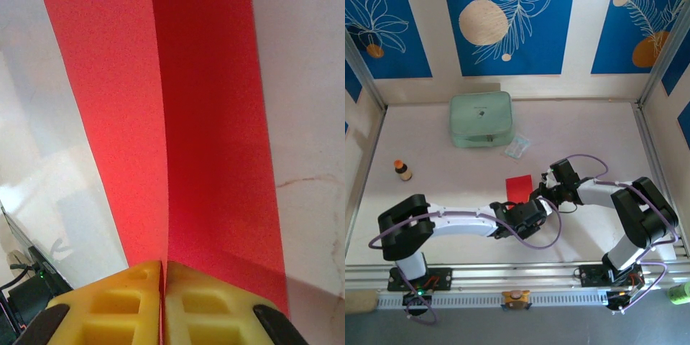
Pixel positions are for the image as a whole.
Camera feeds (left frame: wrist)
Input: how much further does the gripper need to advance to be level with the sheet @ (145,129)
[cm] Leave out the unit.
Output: 3.8
